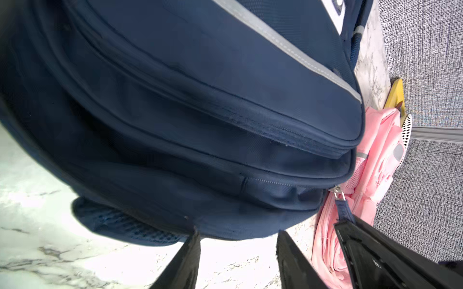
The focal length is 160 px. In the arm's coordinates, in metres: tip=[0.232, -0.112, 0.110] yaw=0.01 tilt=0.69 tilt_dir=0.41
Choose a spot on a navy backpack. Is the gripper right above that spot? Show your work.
Navy backpack: at (132, 71)
Going straight down, the gripper lands at: (179, 180)
Error right in the image ≈ -0.038 m
Error up in the image ≈ 0.085 m
Image right, in the arm's axes = (cos(yaw), sin(yaw)) = (cos(0.01), sin(0.01)) = (1.000, 0.010)
Image up, in the arm's axes = (-sin(yaw), cos(yaw)) = (-0.010, 1.000)
Move = error right * image right + error up * image up = -0.038 * (1.000, 0.010) + 0.085 * (-0.010, 1.000) = (-0.039, 0.085) m
Goal = tip + move = (0.232, -0.112) + (-0.039, 0.085) = (0.193, -0.027) m
Distance to move = sqrt((-0.039)^2 + 0.085^2) = 0.094 m
Lined up (within 0.02 m)? 0.094 >= 0.02, so no
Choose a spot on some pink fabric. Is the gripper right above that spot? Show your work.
Pink fabric: at (365, 188)
Going straight down, the gripper lands at: (179, 180)
Error right in the image ≈ 0.342 m
Error up in the image ≈ -0.080 m
Image right, in the arm's axes = (cos(yaw), sin(yaw)) = (cos(0.01), sin(0.01)) = (1.000, 0.010)
Image up, in the arm's axes = (-sin(yaw), cos(yaw)) = (-0.010, 1.000)
Move = error right * image right + error up * image up = 0.342 * (1.000, 0.010) + (-0.080) * (-0.010, 1.000) = (0.343, -0.077) m
Goal = tip + move = (0.232, -0.112) + (0.343, -0.077) = (0.575, -0.189) m
Distance to move = sqrt(0.343^2 + (-0.077)^2) = 0.352 m
Lined up (within 0.02 m)? 0.352 >= 0.02, so no
